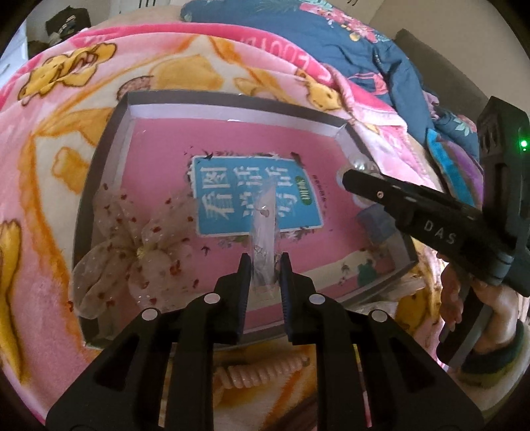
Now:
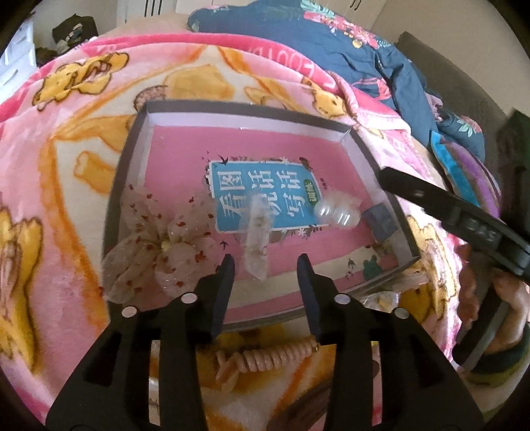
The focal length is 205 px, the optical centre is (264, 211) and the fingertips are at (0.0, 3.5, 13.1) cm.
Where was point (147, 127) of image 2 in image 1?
[127, 120]
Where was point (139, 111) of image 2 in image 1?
[120, 102]
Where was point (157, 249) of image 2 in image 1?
[131, 257]
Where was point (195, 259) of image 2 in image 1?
[170, 271]
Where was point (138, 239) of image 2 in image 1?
[111, 247]
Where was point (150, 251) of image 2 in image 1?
[123, 259]
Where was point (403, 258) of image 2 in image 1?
[400, 262]
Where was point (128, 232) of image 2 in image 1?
[101, 238]
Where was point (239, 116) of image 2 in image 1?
[226, 108]
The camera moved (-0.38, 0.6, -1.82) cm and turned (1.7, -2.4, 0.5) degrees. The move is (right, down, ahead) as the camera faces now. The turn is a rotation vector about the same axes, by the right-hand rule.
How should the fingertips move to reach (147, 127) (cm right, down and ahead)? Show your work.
Same point in image 1: (127, 120)
Lens distortion: too large to triangulate
Depth ≈ 19.2 cm
Right of the camera ≈ -13.5 cm
Down from the camera ≈ -9.6 cm
Offset = (right, down, depth) - fingertips = (-13.5, -9.6, 19.2) - (0.0, 3.5, 13.1) = (-13.5, -13.1, 6.1) cm
Between the fingers? no
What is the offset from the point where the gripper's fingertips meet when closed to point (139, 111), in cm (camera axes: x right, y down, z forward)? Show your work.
Same point in image 1: (120, 102)
Lens distortion: too large to triangulate
Depth ≈ 16.8 cm
Right of the camera ≈ -13.3 cm
Down from the camera ≈ -10.6 cm
Offset = (right, down, depth) - fingertips = (-13.3, -10.6, 16.8) - (0.0, 3.5, 13.1) = (-13.3, -14.1, 3.7) cm
Between the fingers? no
